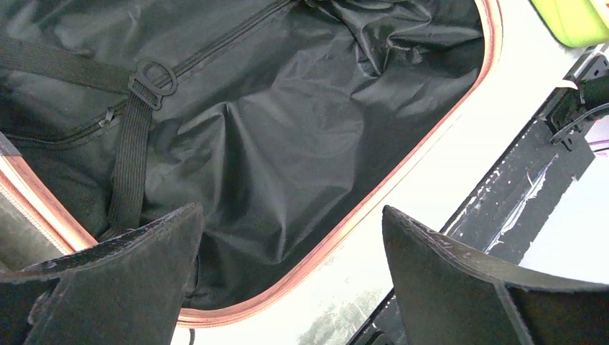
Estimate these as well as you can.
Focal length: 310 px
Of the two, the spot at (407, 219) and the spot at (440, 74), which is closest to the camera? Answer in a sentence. Measured from the camera, the closer of the spot at (407, 219) and the spot at (440, 74) is the spot at (407, 219).
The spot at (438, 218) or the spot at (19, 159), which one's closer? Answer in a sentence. Of the two, the spot at (19, 159) and the spot at (438, 218), the one nearest the camera is the spot at (19, 159).
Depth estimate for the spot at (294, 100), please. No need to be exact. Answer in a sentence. Relative to the camera, the spot at (294, 100) sits at a depth of 32 cm.
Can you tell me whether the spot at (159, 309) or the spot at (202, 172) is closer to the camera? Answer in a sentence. From the camera's viewpoint, the closer of the spot at (159, 309) and the spot at (202, 172) is the spot at (159, 309).
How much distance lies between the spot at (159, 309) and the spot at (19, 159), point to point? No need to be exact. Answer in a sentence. Between the spot at (159, 309) and the spot at (19, 159), the distance is 15 cm.
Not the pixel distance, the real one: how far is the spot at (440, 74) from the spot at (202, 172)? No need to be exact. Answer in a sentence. The spot at (440, 74) and the spot at (202, 172) sit about 26 cm from each other.
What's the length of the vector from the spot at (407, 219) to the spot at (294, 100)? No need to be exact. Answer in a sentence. The direct distance between the spot at (407, 219) and the spot at (294, 100) works out to 22 cm.
